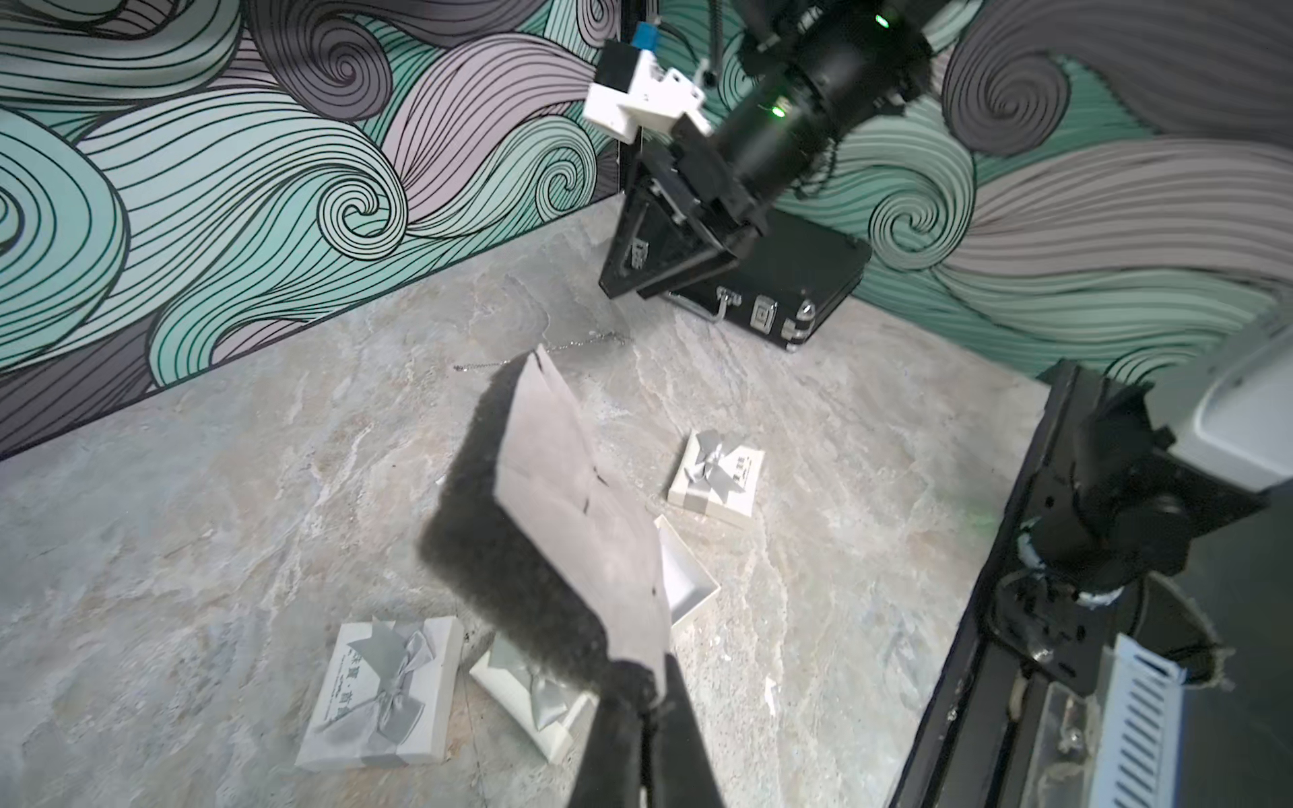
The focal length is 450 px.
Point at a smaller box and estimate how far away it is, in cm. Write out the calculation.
Pixel: (505, 675)
Edges: (474, 664), (571, 729)
Span in the image = sqrt((571 - 474)^2 + (729 - 664)^2) = 117 px
Actual span ≈ 7.8 cm
Distance from the camera = focal length * actual span / span in the image = 450 * 7.8 / 117 = 30.0 cm
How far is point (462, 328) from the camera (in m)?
0.563
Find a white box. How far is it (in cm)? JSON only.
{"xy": [343, 742], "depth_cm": 25.6}
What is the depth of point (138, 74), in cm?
39.5
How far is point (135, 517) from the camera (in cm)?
38.4
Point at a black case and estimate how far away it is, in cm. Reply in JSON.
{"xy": [778, 295], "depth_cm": 52.9}
